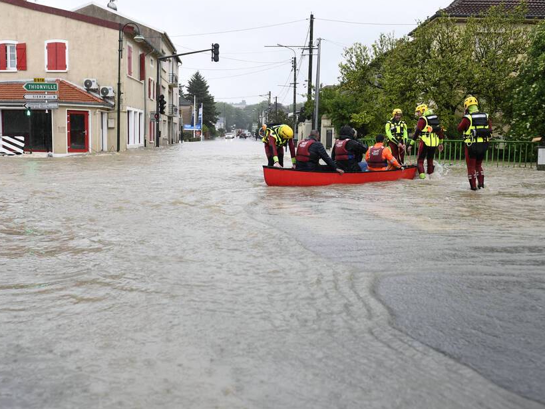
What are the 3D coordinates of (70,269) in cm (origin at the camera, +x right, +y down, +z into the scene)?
(-184, 59, 571)

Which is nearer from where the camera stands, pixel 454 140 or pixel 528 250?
pixel 528 250

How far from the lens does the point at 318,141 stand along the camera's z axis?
13549mm

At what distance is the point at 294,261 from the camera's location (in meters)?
6.03

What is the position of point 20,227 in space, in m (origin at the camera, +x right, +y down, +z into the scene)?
(-3.24, 0.30, 8.08)

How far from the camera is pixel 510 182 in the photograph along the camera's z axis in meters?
15.1

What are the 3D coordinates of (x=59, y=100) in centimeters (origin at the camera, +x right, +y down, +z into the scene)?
(-1004, -491, 2956)

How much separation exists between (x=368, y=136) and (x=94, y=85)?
15555 mm

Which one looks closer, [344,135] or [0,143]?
[344,135]

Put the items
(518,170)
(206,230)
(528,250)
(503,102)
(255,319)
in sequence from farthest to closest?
1. (503,102)
2. (518,170)
3. (206,230)
4. (528,250)
5. (255,319)

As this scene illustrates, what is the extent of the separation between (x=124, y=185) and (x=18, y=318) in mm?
9933

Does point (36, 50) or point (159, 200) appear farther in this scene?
point (36, 50)

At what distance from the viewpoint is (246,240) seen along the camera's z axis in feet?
23.6

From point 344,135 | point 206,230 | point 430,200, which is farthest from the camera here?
point 344,135

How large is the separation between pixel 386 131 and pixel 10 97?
20.7 m

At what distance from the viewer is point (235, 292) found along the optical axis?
4.90 metres

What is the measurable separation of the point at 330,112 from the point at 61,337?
42098mm

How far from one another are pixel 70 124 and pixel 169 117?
30.8 meters

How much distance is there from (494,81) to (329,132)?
24.2m

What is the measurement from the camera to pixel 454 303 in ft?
15.0

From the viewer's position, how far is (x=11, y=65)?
32522 millimetres

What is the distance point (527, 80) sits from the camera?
25.0 meters

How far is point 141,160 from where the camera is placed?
2500 centimetres
